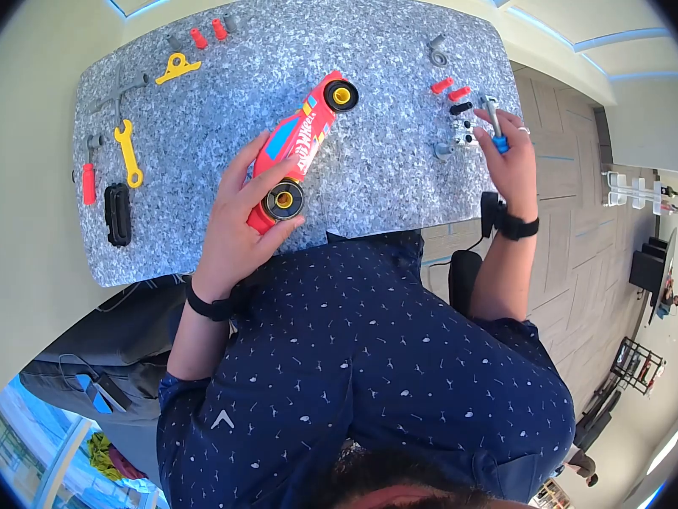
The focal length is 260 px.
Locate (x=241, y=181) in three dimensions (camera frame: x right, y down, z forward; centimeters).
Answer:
(-11.1, -8.3, 27.5)

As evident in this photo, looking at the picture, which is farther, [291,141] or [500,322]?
[500,322]

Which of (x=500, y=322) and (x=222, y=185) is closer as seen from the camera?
(x=222, y=185)

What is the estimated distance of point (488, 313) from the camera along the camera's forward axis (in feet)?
1.232

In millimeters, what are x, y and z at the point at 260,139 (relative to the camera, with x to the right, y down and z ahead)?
(-92, -135, 276)

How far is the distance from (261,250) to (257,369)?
131mm

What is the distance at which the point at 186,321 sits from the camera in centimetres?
31.6

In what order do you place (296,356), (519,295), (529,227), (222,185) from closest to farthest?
(296,356)
(222,185)
(529,227)
(519,295)

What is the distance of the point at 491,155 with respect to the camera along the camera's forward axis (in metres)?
0.296

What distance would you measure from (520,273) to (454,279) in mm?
162

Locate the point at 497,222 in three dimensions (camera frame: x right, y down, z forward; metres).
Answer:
(0.242, -0.048, 0.343)

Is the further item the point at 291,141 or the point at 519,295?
the point at 519,295

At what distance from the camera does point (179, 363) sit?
316mm

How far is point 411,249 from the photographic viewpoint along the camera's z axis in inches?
21.45

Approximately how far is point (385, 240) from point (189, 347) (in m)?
0.396

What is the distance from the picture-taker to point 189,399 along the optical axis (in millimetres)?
266

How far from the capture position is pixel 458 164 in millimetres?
436

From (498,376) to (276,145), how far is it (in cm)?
33.4

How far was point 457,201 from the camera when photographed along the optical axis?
454 mm

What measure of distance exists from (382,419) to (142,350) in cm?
69.5

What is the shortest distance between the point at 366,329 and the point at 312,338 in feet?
0.172

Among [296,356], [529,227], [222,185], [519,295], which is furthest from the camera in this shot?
[519,295]

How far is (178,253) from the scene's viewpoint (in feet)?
1.261
